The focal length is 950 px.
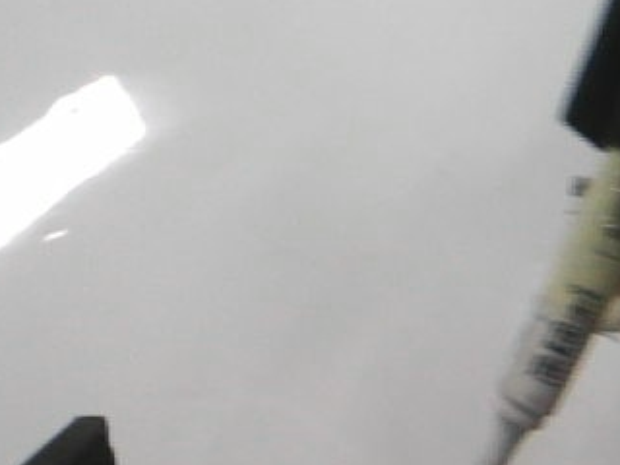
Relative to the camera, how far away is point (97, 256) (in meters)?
0.313

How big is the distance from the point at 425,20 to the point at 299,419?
193 millimetres

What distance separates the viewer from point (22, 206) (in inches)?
12.47

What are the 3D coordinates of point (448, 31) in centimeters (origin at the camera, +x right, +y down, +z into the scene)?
(6.0, -8.6, 40.7)

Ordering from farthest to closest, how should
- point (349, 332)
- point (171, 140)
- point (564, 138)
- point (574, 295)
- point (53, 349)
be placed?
point (564, 138) → point (171, 140) → point (349, 332) → point (53, 349) → point (574, 295)

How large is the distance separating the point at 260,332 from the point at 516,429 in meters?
0.116

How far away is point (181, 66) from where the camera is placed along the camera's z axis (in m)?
0.364

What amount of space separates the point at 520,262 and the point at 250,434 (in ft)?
0.400

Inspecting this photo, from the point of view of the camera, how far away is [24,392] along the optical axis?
11.18 inches

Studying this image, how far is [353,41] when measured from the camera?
15.40 inches

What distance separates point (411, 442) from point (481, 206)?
0.102 m

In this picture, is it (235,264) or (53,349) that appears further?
(235,264)

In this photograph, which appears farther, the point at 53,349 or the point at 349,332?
the point at 349,332

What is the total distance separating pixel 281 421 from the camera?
0.295 meters

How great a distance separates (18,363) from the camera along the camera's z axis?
28.8 cm

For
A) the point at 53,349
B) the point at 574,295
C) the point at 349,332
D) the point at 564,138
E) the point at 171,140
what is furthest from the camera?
the point at 564,138

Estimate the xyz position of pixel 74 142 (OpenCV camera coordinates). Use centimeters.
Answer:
(-8.0, -3.1, 33.5)

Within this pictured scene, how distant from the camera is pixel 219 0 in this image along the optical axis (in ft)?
1.271

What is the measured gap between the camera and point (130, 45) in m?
0.365

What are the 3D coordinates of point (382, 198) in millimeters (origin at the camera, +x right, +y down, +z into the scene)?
(27, -12, 350)

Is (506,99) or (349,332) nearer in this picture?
(349,332)

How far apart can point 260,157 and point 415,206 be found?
6.0 centimetres
